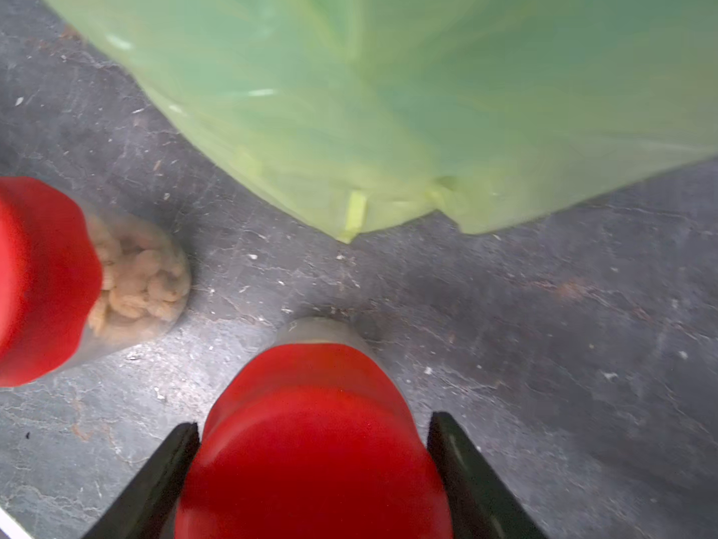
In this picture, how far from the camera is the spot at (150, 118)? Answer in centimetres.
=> About 21.2 centimetres from the camera.
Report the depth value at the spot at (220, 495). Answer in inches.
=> It's 2.7 inches away.
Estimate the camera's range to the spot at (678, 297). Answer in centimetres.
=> Close to 25.3 centimetres.
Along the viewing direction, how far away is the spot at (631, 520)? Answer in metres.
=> Somewhere near 0.242 metres.
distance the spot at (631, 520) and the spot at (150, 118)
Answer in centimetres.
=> They're about 39.5 centimetres apart.
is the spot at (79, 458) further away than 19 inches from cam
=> no
